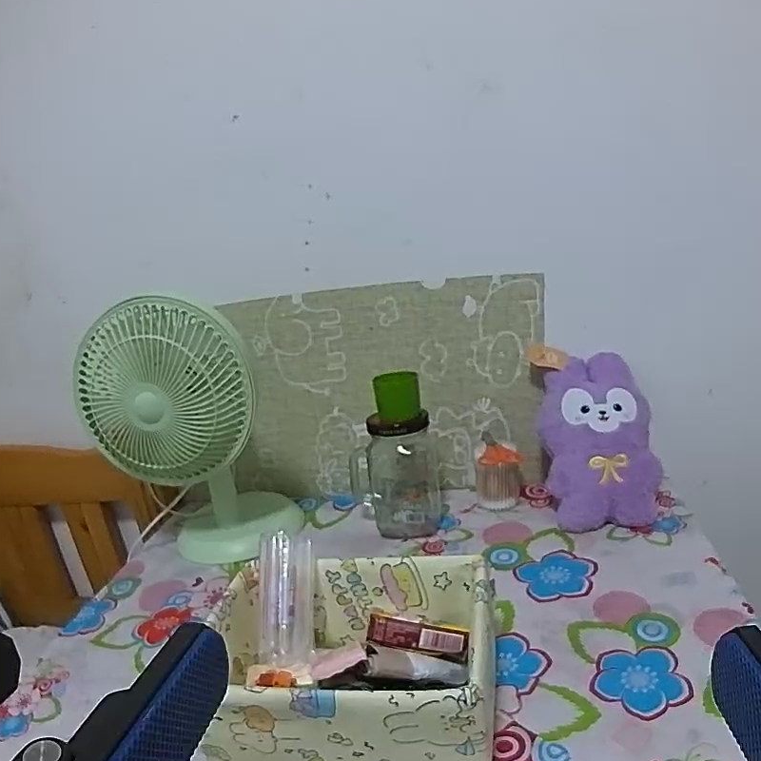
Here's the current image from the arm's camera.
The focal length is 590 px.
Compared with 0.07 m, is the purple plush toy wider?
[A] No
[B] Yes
B
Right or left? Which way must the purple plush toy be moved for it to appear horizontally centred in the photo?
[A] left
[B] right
A
